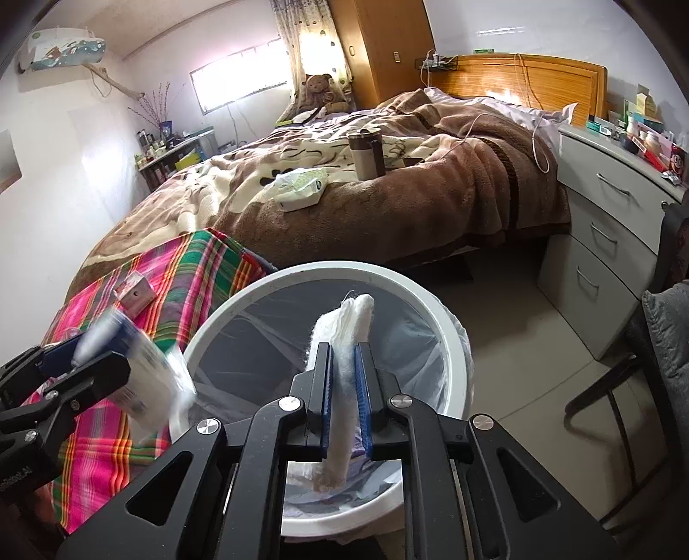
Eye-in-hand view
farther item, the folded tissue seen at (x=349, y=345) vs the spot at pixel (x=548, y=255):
the spot at pixel (x=548, y=255)
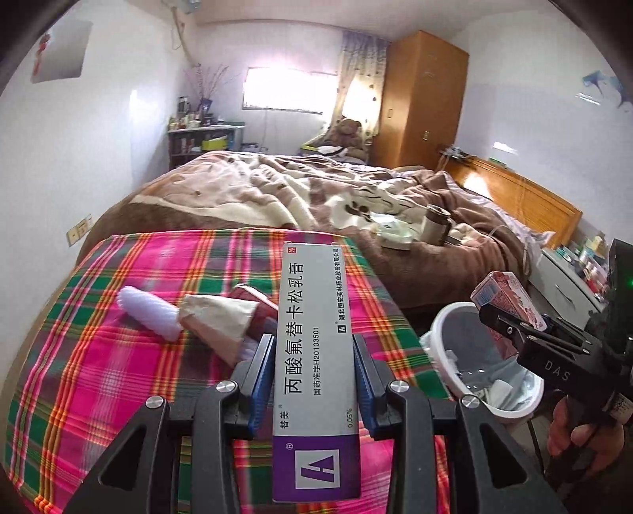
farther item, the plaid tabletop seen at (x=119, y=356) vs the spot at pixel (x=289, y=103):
the spot at pixel (x=289, y=103)
